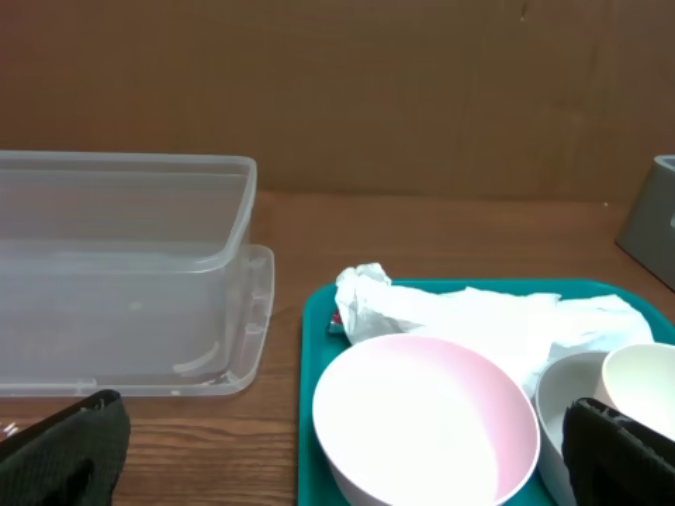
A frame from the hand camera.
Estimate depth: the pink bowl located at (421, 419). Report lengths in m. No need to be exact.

0.28 meters

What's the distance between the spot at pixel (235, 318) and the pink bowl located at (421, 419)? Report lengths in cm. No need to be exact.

15 centimeters

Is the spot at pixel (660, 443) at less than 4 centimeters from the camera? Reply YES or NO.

NO

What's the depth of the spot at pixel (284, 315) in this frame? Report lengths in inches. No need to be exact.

15 inches

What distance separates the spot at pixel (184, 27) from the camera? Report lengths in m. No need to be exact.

0.51 meters

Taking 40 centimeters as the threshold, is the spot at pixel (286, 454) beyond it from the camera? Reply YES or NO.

NO

